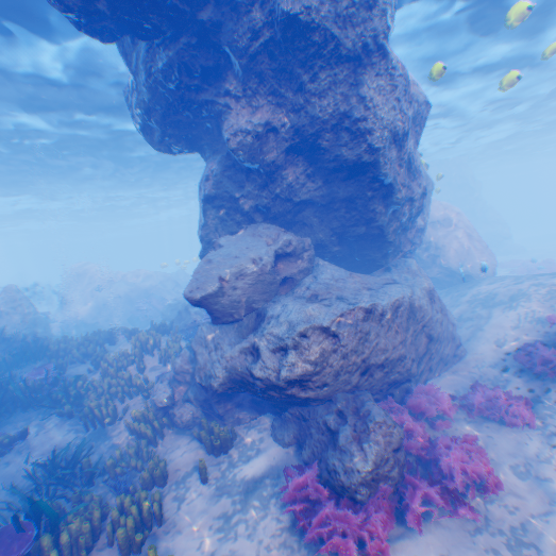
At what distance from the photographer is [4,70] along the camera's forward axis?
1287 cm

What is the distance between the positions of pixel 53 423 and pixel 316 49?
39.8 ft

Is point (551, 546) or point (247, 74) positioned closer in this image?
point (551, 546)

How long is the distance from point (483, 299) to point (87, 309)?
24.1 metres

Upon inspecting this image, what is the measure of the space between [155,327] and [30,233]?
6026 cm

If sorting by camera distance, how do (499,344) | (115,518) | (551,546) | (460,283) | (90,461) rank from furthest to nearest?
(460,283)
(499,344)
(90,461)
(115,518)
(551,546)

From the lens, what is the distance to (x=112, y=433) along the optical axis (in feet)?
31.4

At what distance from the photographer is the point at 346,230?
34.6ft

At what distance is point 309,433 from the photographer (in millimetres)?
7594

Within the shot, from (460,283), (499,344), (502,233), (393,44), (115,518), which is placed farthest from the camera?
(502,233)

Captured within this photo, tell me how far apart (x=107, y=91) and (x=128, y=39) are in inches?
344

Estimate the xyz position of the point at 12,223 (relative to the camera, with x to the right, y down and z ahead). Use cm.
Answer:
(-3692, -755, 4748)

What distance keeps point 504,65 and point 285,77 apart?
56.7ft

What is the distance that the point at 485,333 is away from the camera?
1212 centimetres

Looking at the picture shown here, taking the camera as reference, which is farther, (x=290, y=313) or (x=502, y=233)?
(x=502, y=233)

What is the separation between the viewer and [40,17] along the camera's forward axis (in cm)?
1048

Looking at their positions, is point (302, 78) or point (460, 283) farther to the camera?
point (460, 283)

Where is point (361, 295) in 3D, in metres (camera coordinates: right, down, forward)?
(2.15, 0.43, 8.69)

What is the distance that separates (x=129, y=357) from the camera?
12265 mm

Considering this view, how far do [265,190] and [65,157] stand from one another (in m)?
20.7

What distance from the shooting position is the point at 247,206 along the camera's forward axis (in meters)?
10.1

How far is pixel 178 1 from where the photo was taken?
7.05 m

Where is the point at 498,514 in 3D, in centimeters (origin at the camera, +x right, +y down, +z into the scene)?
(397, 425, 610)
